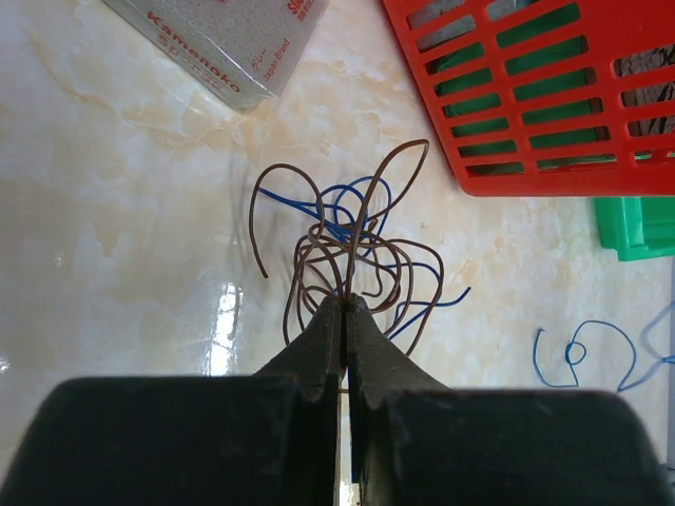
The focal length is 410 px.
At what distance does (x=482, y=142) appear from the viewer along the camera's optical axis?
259 mm

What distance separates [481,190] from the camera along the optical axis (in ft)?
0.92

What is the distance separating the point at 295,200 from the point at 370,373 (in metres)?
0.15

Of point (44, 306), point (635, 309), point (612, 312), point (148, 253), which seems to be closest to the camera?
point (44, 306)

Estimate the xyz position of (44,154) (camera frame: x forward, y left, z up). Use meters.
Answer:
(0.150, 0.110, 0.036)

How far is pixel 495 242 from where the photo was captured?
336mm

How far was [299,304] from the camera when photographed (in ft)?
0.70

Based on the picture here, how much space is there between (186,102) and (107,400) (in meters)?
0.18

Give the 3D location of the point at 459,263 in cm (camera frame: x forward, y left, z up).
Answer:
(30.5, -8.6, -0.7)

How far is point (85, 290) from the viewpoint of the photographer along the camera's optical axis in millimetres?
157

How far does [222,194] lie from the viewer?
192 millimetres

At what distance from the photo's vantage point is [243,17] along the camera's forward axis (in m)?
0.17

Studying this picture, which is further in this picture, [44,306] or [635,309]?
[635,309]

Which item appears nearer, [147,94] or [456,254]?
[147,94]

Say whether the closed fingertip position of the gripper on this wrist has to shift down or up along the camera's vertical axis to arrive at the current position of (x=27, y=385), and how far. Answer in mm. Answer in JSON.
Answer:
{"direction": "down", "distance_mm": 28}

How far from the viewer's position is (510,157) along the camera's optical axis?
0.25 metres

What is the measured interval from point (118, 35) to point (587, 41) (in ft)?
0.67

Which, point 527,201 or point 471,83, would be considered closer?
point 471,83

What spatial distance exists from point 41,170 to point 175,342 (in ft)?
0.27

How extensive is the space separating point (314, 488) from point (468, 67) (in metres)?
0.23

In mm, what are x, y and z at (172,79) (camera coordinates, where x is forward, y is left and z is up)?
(179, 75, 76)

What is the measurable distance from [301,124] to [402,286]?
0.384 feet

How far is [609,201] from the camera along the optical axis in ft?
1.46

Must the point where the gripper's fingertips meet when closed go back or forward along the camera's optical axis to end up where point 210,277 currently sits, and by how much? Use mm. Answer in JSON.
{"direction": "forward", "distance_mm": 38}

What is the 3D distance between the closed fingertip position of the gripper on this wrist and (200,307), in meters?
0.07

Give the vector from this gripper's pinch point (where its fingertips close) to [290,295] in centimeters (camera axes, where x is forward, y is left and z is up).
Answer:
(6.2, 2.8, -0.2)

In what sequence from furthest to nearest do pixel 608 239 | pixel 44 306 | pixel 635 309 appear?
pixel 635 309 > pixel 608 239 > pixel 44 306
